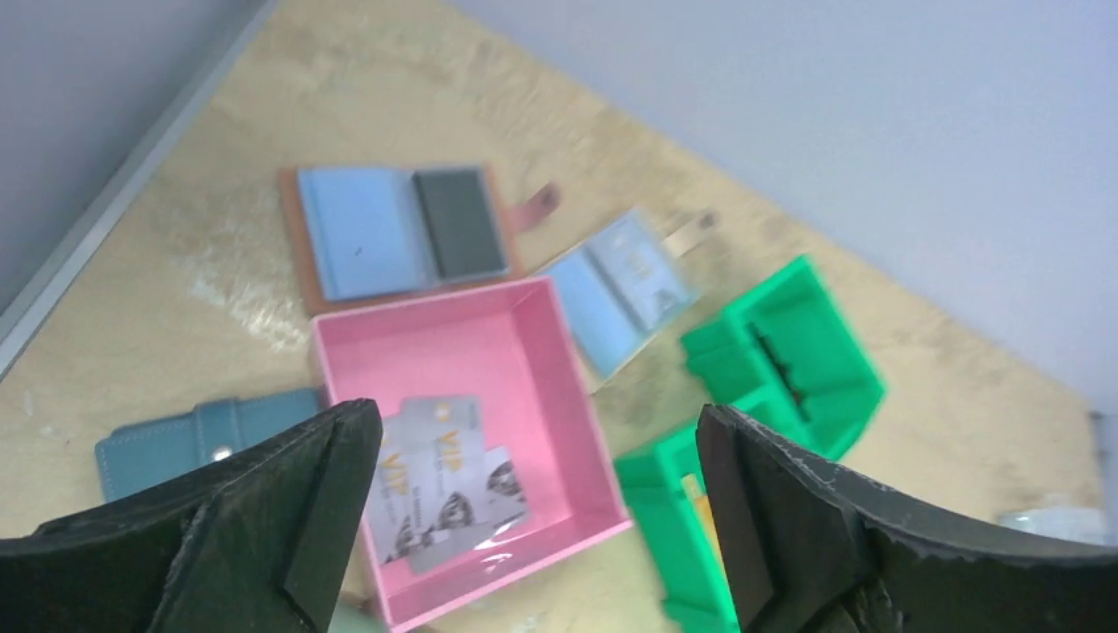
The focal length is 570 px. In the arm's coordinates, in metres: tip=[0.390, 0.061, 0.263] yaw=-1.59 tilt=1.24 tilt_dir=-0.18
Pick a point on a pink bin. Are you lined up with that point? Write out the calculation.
Pink bin: at (528, 358)
Spot straight below the gripper: (381, 482)
Error right in the picture: about 0.093 m
Error up in the picture: about 0.092 m
Picture right, in the arm's axes = (cos(yaw), sin(yaw)) = (cos(-1.59), sin(-1.59)) = (-0.019, -1.000)
Picture up, in the arm's axes = (-sin(yaw), cos(yaw)) = (1.000, -0.019)
Move = error right * picture right + error up * picture up = 0.093 * (-0.019, -1.000) + 0.092 * (1.000, -0.019) = (0.090, -0.095) m
New position = tip + move = (0.390, 0.061) + (0.090, -0.095) = (0.480, -0.034) m
Length of the move = sqrt(0.090^2 + (-0.095)^2) = 0.131 m
Lined up (within 0.02 m)? 0.131 >= 0.02, so no
